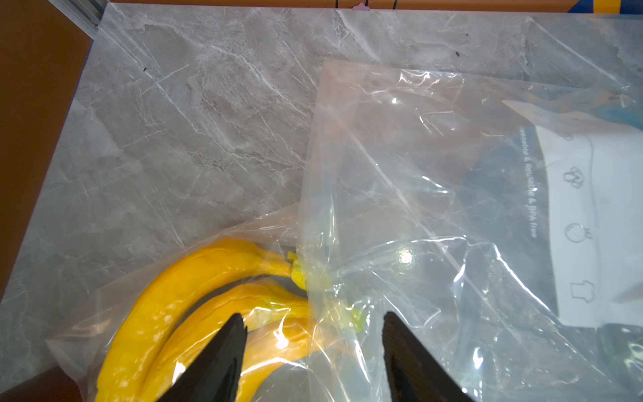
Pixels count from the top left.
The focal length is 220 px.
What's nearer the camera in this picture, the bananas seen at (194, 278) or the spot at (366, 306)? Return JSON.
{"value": "bananas seen at (194, 278)"}
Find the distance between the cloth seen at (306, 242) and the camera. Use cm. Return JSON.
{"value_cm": null}
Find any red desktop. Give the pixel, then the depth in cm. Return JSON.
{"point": null, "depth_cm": null}
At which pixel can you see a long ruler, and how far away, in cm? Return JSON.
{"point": null, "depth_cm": null}
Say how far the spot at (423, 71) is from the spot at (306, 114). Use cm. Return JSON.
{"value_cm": 13.4}
